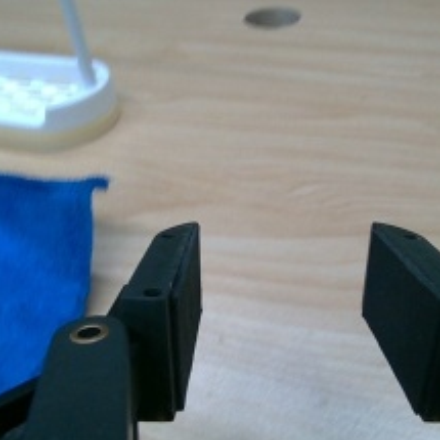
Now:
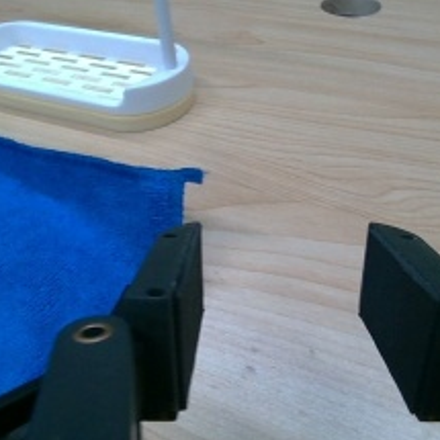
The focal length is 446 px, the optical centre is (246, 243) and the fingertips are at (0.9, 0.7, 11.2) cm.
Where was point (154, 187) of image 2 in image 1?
[64, 198]
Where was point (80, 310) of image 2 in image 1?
[2, 321]
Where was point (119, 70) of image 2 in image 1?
[43, 92]
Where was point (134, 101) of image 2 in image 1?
[56, 119]
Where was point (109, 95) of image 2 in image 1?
[33, 116]
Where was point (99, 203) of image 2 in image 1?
[19, 218]
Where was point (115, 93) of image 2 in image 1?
[38, 113]
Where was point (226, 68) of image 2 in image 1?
[151, 83]
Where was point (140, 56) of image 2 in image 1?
[64, 77]
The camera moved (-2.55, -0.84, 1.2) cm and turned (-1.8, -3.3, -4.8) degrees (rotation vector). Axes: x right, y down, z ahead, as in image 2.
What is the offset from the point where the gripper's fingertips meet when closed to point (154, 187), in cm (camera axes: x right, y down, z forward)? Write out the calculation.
Same point in image 1: (64, 198)
Lens distortion: small
Corrected for the turn = (64, 198) rotated by (1.8, 3.3, 4.8) degrees = (97, 171)
Disparity in x = 97 - 154 = -57 px
Pixels from centre = 97 - 246 = -149 px
Depth = (focal length × move right - pixels from centre × move ahead) / disparity = (446 × (-2.55) - (-149) × 1.2) / (-57) = (-1137.3 - (-178.8)) / (-57) = -958.5 / (-57) = 16.8 cm
Right of the camera = (x - centre x) × depth / focal length = (154 - 246) × 16.8 / 446 = -3.5 cm
Down from the camera = (y - centre y) × depth / focal length = (187 - 243) × 16.8 / 446 = -2.1 cm
From the fingertips = (right, down, depth) - fingertips = (-3.5, -2.1, 16.8) - (0.9, 0.7, 11.2) = (-4.4, -2.8, 5.6) cm
Between the fingers? no
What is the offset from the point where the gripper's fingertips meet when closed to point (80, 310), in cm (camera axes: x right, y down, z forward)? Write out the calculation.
Same point in image 1: (2, 321)
Lens distortion: small
Corrected for the turn = (2, 321) rotated by (1.8, 3.3, 4.8) degrees = (30, 286)
Disparity in x = 30 - 80 = -50 px
Pixels from centre = 30 - 246 = -216 px
Depth = (focal length × move right - pixels from centre × move ahead) / disparity = (446 × (-2.55) - (-216) × 1.2) / (-50) = (-1137.3 - (-259.2)) / (-50) = -878.1 / (-50) = 17.6 cm
Right of the camera = (x - centre x) × depth / focal length = (80 - 246) × 17.6 / 446 = -6.6 cm
Down from the camera = (y - centre y) × depth / focal length = (310 - 243) × 17.6 / 446 = 2.6 cm
From the fingertips = (right, down, depth) - fingertips = (-6.6, 2.6, 17.6) - (0.9, 0.7, 11.2) = (-7.5, 1.9, 6.4) cm
Between the fingers? no
